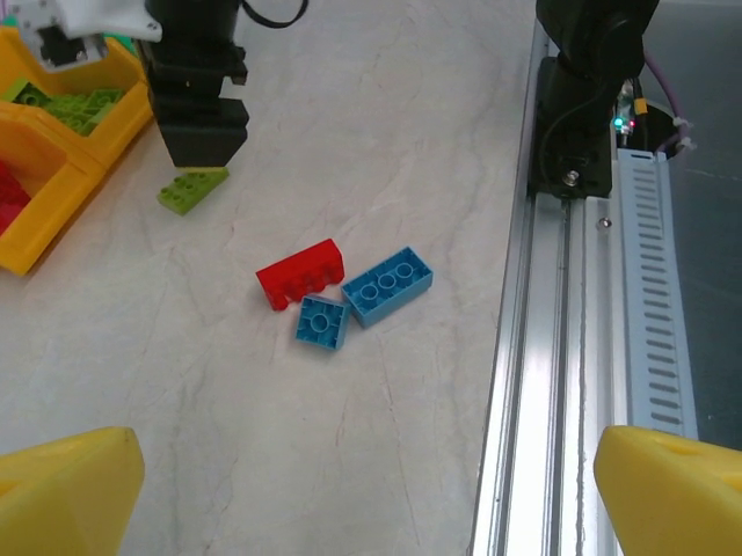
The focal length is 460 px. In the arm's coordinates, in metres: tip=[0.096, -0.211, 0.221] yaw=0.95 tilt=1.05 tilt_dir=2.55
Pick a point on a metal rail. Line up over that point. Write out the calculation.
Metal rail: pixel (568, 382)
Going straight down, the gripper lands at: (387, 537)
Gap right in the picture ≈ 0.129 m
Gap up in the picture ≈ 0.091 m
Picture right, in the arm's axes = (cos(yaw), sin(yaw)) = (cos(0.95), sin(0.95)) = (0.582, 0.813)
Picture up, in the arm's axes = (-sin(yaw), cos(yaw)) = (-0.813, 0.582)
Move = gap right · picture right + gap up · picture up = 0.129 · (0.582, 0.813) + 0.091 · (-0.813, 0.582) = (0.001, 0.158) m
New position = tip + move = (0.096, -0.211) + (0.001, 0.158) = (0.097, -0.053) m
Distance to move = √(0.001² + 0.158²) = 0.158 m
Lined up to begin with (within 0.02 m)? 0.158 ≥ 0.02, so no
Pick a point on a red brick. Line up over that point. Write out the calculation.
Red brick: pixel (299, 275)
Going straight down, the gripper lands at: (387, 537)
Gap right in the picture ≈ -0.057 m
Gap up in the picture ≈ 0.168 m
Picture right, in the arm's axes = (cos(yaw), sin(yaw)) = (cos(0.95), sin(0.95)) = (0.582, 0.813)
Picture up, in the arm's axes = (-sin(yaw), cos(yaw)) = (-0.813, 0.582)
Move = gap right · picture right + gap up · picture up = -0.057 · (0.582, 0.813) + 0.168 · (-0.813, 0.582) = (-0.170, 0.051) m
New position = tip + move = (0.096, -0.211) + (-0.170, 0.051) = (-0.074, -0.160) m
Distance to move = √((-0.170)² + 0.051²) = 0.177 m
Lined up to begin with (within 0.02 m)? 0.177 ≥ 0.02, so no
